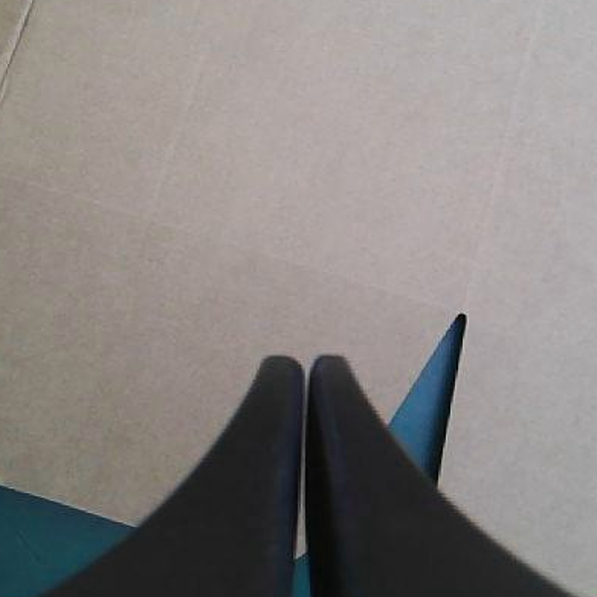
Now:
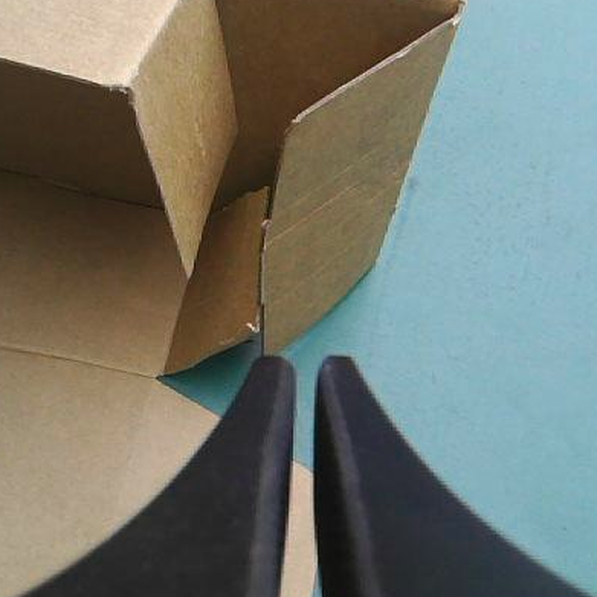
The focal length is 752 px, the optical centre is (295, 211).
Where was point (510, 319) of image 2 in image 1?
out of view
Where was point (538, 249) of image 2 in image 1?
out of view
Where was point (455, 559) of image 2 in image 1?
on the gripper
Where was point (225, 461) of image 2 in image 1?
on the gripper
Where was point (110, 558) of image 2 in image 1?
on the gripper
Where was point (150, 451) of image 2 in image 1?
[309, 153]
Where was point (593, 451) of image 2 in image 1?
out of view
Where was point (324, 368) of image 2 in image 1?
on the gripper
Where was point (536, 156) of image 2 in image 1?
out of view
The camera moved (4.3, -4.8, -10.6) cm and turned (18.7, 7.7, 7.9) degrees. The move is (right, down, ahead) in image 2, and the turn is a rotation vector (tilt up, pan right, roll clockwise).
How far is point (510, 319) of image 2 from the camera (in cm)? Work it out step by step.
Same point in image 1: out of view, so can't triangulate
Depth by eye ≈ 42.9 cm
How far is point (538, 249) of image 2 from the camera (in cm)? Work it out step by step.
Same point in image 1: out of view, so can't triangulate
Depth by eye ≈ 45.4 cm
